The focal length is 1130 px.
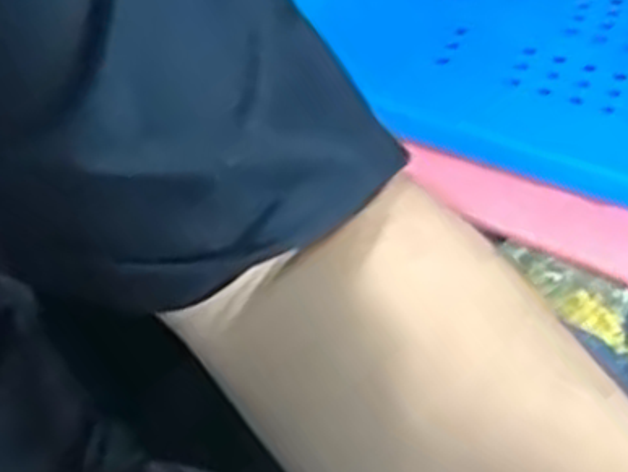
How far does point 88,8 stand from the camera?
256 millimetres

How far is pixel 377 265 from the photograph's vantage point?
11.86 inches

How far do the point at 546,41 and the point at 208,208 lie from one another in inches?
11.49

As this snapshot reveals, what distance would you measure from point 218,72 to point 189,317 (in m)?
0.08

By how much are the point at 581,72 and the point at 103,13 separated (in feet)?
1.04

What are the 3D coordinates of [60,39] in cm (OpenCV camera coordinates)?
(-5.7, -4.4, 25.7)

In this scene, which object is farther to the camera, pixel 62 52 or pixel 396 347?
pixel 396 347

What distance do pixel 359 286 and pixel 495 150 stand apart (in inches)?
8.33

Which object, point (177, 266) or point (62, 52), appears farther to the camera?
point (177, 266)

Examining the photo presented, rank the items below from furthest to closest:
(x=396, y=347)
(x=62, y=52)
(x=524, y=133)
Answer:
(x=524, y=133) → (x=396, y=347) → (x=62, y=52)

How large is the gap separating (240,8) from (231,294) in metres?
0.08

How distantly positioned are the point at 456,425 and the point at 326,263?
6.4cm

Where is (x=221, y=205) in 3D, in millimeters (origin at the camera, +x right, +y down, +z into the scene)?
(-24, -8, 294)

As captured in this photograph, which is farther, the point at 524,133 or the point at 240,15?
the point at 524,133

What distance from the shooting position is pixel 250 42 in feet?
0.93

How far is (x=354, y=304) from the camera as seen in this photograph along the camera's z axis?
0.980ft

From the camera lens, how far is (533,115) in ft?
1.64

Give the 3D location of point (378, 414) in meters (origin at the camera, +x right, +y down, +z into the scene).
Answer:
(0.016, 0.045, 0.285)

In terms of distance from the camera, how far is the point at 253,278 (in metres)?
0.32

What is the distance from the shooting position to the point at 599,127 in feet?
1.62

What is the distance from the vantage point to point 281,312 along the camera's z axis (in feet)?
1.03

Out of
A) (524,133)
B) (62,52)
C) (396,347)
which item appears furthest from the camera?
(524,133)

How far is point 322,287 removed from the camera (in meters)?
0.31
